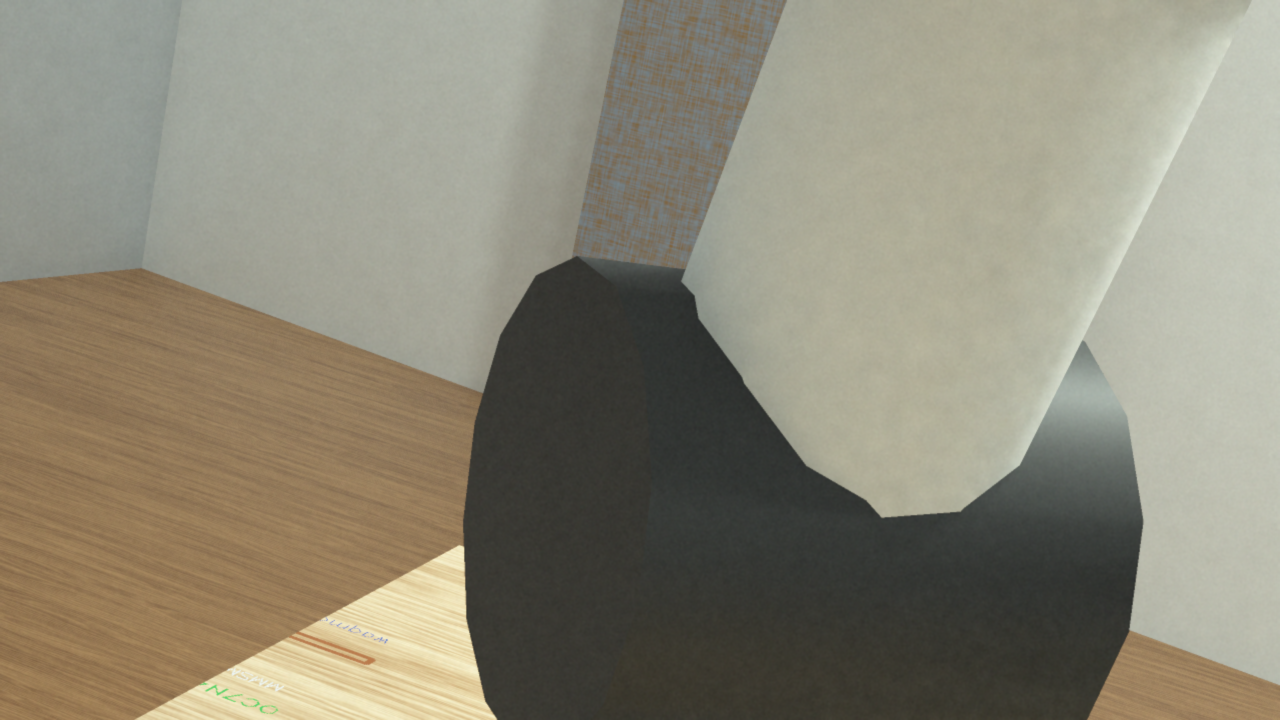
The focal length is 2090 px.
How far away does pixel <842, 527> sit from the point where this was shot, in cm?
Answer:
38.7 centimeters
Need depth of pixel <95, 450> from the camera. Report lengths in cm.
Answer:
343.2 centimeters
If you measured from the camera, how much farther would pixel <770, 14> be than pixel <887, 432>, in cm?
Answer:
322.0 centimeters
Where along the depth axis is pixel <513, 717>, counting from the camera, in cm?
Answer:
42.1 centimeters
Quick one: depth of pixel <759, 645>, in cm?
Answer:
38.5 centimeters
i need the depth for pixel <898, 9>
Report lengths in cm.
Answer:
34.8 centimeters
What distance separates pixel <887, 432> from pixel <513, 717>, in cm?
Answer:
10.1 centimeters
